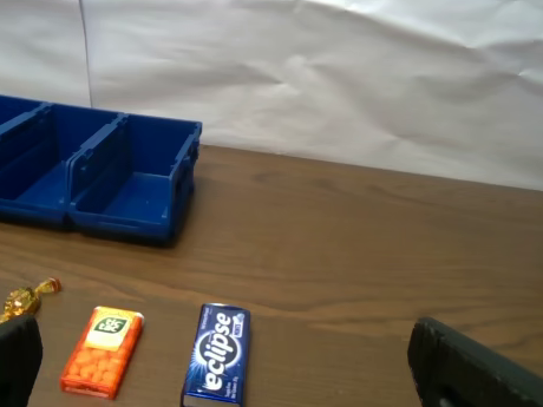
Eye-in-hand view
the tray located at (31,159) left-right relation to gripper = Left.
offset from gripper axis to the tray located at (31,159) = Left 23.9 centimeters, down 10.1 centimeters.
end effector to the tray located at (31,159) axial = 34.1 centimeters.
